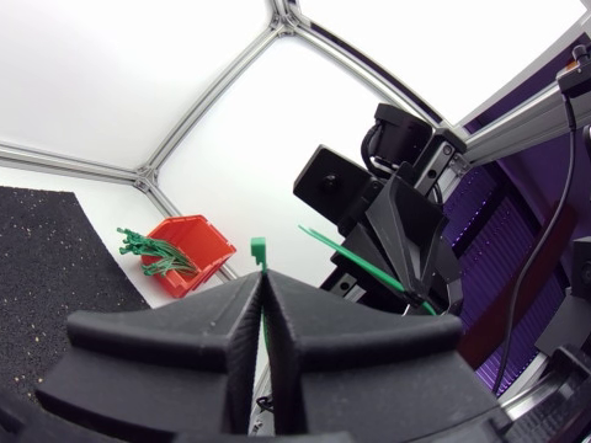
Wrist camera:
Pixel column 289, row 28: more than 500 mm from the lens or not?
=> Yes
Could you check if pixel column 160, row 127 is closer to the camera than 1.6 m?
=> Yes
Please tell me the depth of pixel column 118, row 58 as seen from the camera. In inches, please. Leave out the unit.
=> 18.2
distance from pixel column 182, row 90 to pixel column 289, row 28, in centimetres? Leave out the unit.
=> 41.7
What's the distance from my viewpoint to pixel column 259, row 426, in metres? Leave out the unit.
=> 0.376
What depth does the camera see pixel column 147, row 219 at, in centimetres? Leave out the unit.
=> 73.0
